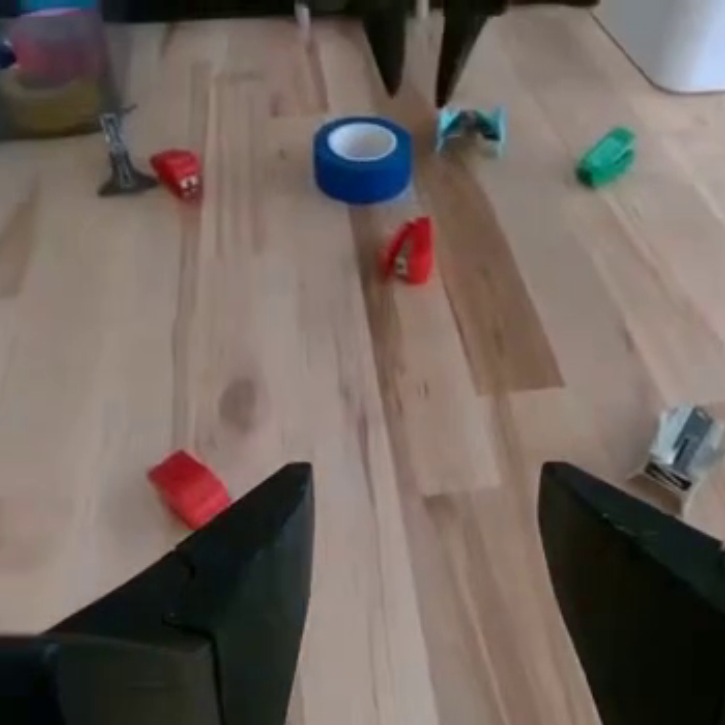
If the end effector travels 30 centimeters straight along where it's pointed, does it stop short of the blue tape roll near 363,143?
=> yep
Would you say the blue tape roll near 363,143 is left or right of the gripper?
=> left
